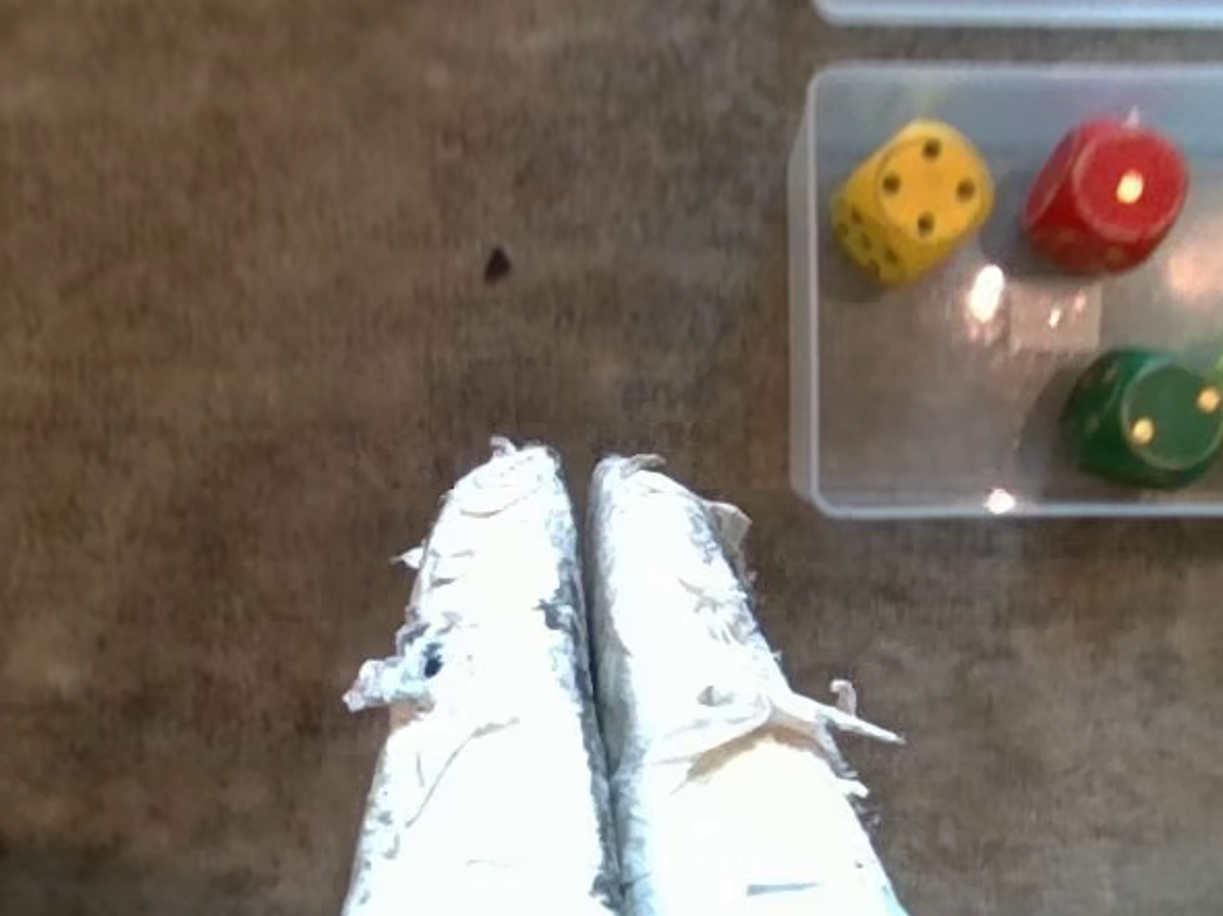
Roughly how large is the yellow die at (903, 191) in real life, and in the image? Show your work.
Real size ≈ 5.1 cm
Endpoints: (871, 155), (952, 246)
Apparent size = √((952 - 871)² + (246 - 155)²) = 122 px
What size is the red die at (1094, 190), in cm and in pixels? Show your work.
Real size ≈ 5.6 cm
Endpoints: (1048, 162), (1165, 233)
Apparent size = √((1165 - 1048)² + (233 - 162)²) = 137 px
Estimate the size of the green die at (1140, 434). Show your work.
Real size ≈ 5.4 cm
Endpoints: (1125, 482), (1167, 356)
Apparent size = √((1167 - 1125)² + (482 - 356)²) = 133 px
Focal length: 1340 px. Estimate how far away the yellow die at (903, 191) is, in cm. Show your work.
Depth = focal length · real size / apparent size = 1340 · 5.1 / 122 = 56.0 cm
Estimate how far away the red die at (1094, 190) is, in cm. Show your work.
Depth = focal length · real size / apparent size = 1340 · 5.6 / 137 = 54.8 cm
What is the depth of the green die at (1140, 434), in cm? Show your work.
Depth = focal length · real size / apparent size = 1340 · 5.4 / 133 = 54.4 cm
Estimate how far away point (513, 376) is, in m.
0.612
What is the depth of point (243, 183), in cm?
61.3
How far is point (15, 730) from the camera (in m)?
0.621
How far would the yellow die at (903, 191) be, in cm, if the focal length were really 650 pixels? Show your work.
Depth = focal length · real size / apparent size = 650 · 5.1 / 122 = 27.2 cm
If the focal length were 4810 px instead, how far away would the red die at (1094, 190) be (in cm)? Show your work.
Depth = focal length · real size / apparent size = 4810 · 5.6 / 137 = 196.6 cm
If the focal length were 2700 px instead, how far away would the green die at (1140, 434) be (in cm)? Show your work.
Depth = focal length · real size / apparent size = 2700 · 5.4 / 133 = 109.6 cm
